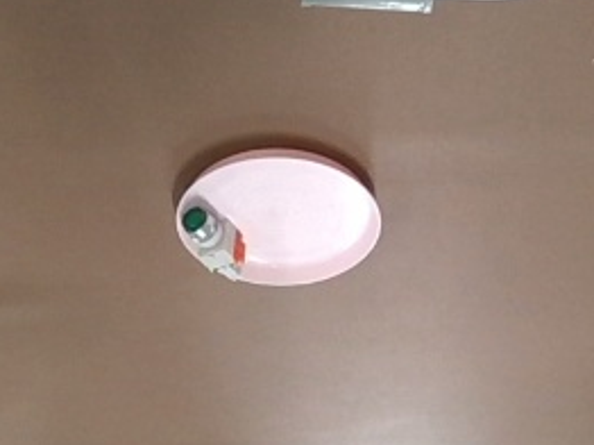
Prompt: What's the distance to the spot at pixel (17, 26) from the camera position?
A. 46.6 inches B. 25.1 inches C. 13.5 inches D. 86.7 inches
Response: B. 25.1 inches

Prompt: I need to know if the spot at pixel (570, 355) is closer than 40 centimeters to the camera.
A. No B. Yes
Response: A. No

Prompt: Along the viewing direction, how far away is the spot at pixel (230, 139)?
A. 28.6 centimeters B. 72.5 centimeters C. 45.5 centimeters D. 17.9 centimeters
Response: B. 72.5 centimeters

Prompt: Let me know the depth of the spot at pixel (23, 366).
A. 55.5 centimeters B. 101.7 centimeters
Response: B. 101.7 centimeters

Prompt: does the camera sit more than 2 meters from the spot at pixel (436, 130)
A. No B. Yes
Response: A. No

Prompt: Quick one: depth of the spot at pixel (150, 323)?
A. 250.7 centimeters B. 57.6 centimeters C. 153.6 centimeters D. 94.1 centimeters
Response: D. 94.1 centimeters

